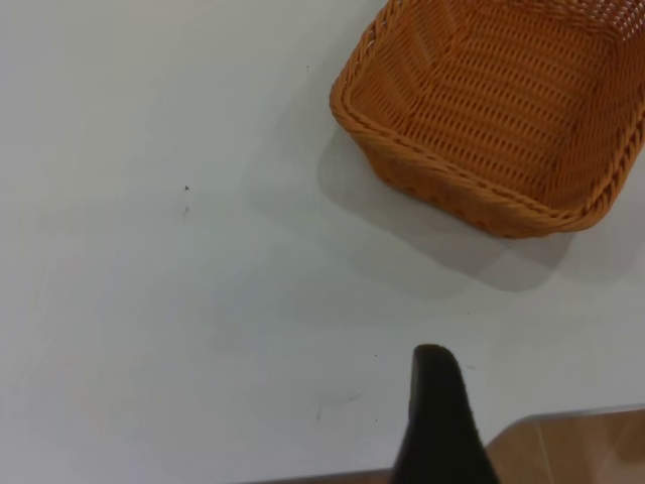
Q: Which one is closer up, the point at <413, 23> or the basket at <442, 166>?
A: The basket at <442, 166>.
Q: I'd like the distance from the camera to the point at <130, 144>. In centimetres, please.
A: 52.3 cm.
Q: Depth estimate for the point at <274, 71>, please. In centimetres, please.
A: 55.7 cm.
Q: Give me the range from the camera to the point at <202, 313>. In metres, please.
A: 0.452 m.
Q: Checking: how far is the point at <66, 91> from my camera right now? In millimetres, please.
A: 550 mm.
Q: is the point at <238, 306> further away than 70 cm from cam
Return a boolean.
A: False
